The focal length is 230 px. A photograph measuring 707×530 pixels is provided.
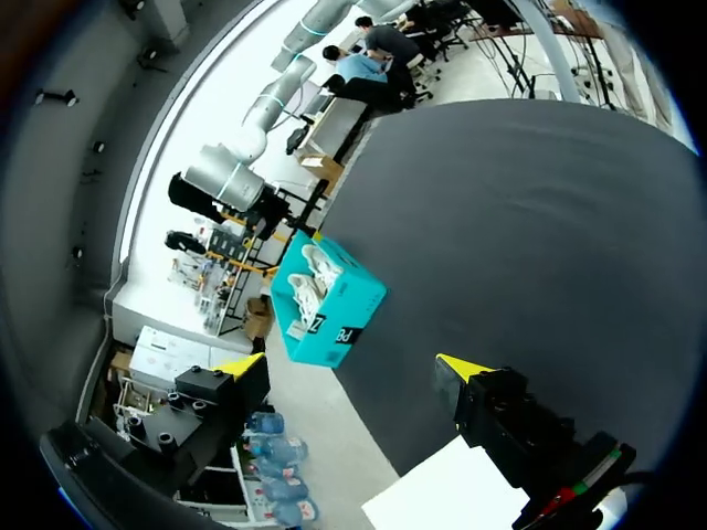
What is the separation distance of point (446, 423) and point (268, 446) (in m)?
2.018

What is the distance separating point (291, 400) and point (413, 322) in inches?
89.44

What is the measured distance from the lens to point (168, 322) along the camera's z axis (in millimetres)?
2526

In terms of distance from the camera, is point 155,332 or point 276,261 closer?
point 155,332

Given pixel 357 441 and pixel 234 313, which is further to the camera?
pixel 234 313

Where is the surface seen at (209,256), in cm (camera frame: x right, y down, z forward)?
(-175.8, -17.2, 251.2)

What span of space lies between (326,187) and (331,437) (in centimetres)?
291.5

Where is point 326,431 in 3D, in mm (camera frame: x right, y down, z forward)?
(-210, 1362, 1634)

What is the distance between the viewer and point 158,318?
245.3 centimetres

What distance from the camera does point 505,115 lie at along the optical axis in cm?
42.8

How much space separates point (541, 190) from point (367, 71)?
2231 millimetres

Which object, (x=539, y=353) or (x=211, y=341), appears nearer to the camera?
(x=539, y=353)

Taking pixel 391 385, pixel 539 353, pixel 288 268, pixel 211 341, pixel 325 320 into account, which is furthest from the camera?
pixel 211 341

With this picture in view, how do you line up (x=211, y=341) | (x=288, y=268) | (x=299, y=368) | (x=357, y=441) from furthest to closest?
(x=211, y=341)
(x=299, y=368)
(x=357, y=441)
(x=288, y=268)

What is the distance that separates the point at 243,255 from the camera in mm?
2798

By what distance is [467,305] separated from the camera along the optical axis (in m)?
0.417

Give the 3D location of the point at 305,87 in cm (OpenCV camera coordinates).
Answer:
(-62.4, -249.2, 241.6)

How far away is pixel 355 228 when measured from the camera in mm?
841

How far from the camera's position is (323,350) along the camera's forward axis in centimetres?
59.6

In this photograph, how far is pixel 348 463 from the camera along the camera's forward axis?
1.314 meters

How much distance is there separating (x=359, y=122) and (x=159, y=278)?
4041mm

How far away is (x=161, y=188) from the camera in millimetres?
2285

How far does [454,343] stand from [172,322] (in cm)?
358.7
